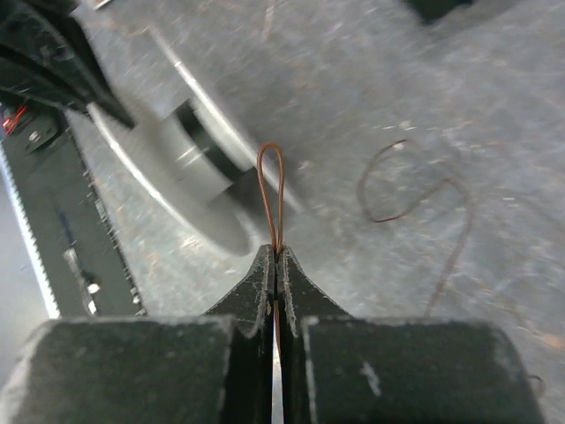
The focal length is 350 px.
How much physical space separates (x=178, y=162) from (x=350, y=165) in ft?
0.620

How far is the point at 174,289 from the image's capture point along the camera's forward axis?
414 millimetres

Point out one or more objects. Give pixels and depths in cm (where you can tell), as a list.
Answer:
- cable (272, 190)
- blurred spool (177, 168): 27.3 cm

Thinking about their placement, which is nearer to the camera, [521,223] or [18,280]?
[521,223]

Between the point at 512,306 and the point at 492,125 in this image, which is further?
the point at 492,125

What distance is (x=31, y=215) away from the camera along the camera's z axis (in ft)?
1.577

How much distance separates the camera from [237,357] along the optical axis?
0.040m

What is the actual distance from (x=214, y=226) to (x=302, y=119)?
0.186m

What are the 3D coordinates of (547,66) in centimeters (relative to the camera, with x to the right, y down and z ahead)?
(26.4, -14.4, 33.8)

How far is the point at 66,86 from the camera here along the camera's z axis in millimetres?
207

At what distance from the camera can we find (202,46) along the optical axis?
0.445m

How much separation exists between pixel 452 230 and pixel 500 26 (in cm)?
21.9

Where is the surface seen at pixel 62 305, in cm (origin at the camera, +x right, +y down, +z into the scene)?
(-28.7, 12.2, 44.9)

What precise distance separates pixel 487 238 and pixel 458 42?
8.18 inches

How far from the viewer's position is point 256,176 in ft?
1.326

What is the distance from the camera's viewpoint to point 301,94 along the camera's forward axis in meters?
0.402

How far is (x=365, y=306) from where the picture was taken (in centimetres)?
35.5

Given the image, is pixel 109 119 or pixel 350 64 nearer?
pixel 109 119
